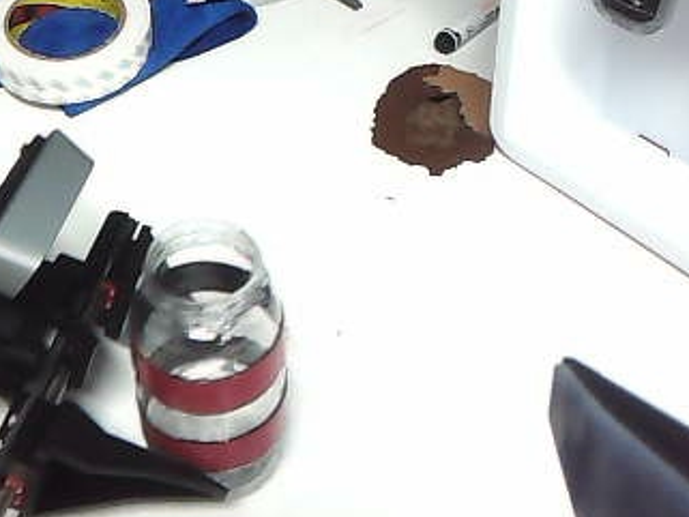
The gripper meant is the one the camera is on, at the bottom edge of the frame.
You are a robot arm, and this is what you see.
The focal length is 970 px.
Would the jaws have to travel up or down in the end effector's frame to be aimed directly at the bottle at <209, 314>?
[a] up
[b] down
b

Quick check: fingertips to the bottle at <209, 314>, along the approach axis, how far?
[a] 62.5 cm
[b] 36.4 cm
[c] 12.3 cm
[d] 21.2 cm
d

